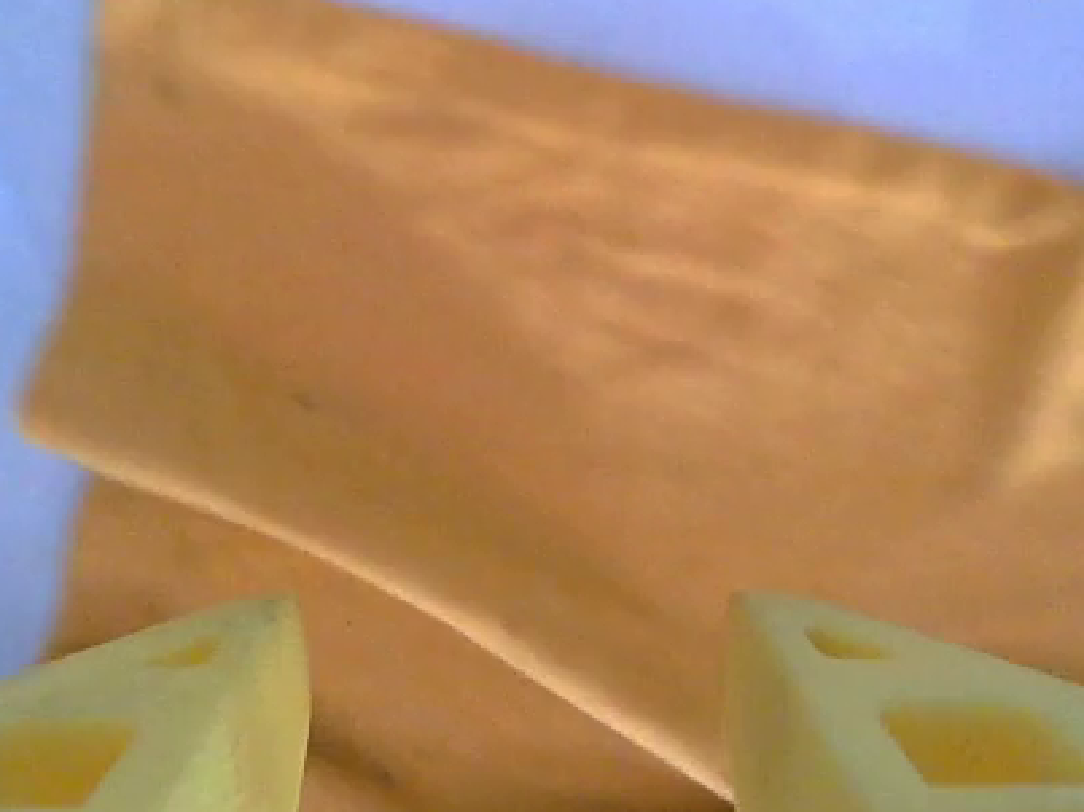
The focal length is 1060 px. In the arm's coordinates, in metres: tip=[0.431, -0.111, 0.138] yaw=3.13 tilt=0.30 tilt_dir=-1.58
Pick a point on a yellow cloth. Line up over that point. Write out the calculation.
Yellow cloth: pixel (654, 310)
Where the gripper would land: (508, 343)
Gap right in the picture ~ 0.029 m
Gap up in the picture ~ 0.006 m
Picture right, in the arm's axes = (cos(yaw), sin(yaw)) = (cos(3.13), sin(3.13)) = (-1.000, 0.012)
Picture up, in the arm's axes = (-sin(yaw), cos(yaw)) = (-0.012, -1.000)
Move = gap right * picture right + gap up * picture up = 0.029 * (-1.000, 0.012) + 0.006 * (-0.012, -1.000) = (-0.029, -0.006) m
Goal = tip + move = (0.431, -0.111) + (-0.029, -0.006) = (0.402, -0.117) m
Distance to move = sqrt((-0.029)**2 + (-0.006)**2) = 0.030 m
Lined up before the move (within 0.02 m)? 0.030 >= 0.02, so no
